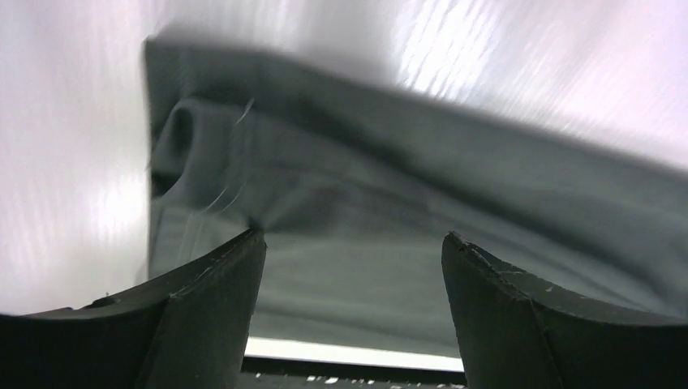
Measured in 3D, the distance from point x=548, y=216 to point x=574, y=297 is 137 mm.
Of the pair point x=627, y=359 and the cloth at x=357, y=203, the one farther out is the cloth at x=357, y=203.
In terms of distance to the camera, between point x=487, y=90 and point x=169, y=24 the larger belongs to point x=487, y=90.
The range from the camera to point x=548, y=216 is 203 mm.
